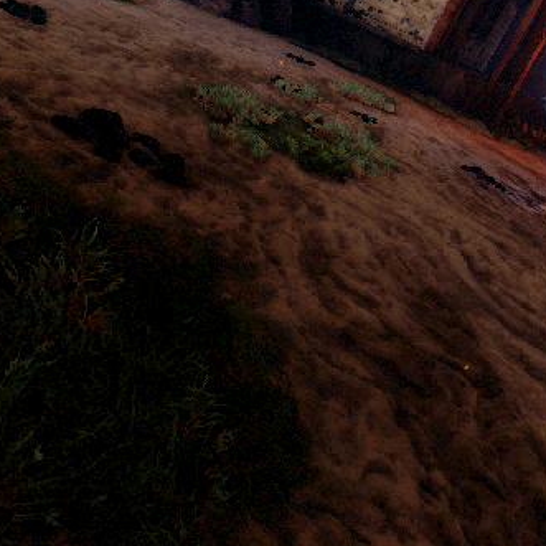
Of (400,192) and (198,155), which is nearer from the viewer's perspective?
(198,155)

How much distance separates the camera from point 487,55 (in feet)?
63.1

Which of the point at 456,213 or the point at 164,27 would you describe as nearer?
the point at 456,213

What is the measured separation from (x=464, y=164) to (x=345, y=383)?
5907mm

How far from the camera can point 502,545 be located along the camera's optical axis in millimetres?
1722

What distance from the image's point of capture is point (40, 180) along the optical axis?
2161mm

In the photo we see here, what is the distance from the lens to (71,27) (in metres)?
4.86

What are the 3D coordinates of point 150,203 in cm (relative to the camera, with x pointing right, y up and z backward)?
(-58, 34, -244)

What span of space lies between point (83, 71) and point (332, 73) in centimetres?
708

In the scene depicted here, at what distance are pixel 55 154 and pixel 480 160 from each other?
6.89 metres

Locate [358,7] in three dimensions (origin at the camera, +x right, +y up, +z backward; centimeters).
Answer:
(217, 676, -1246)

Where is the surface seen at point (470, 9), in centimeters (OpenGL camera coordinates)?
(547, 733, -1372)

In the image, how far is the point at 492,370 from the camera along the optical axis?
2566 millimetres

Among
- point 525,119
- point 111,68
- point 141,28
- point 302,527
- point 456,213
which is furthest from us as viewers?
point 525,119

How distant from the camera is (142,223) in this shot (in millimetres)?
2292

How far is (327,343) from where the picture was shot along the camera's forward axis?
7.27 ft

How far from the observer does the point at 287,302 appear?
7.67 ft

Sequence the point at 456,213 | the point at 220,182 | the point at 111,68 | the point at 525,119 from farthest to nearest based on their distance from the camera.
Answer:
the point at 525,119 → the point at 456,213 → the point at 111,68 → the point at 220,182

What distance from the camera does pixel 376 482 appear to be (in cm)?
170

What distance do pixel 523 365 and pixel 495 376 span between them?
0.35 m

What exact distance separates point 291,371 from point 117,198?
3.55 feet

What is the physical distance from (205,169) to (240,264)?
1.02 meters

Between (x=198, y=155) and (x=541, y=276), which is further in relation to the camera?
(x=541, y=276)
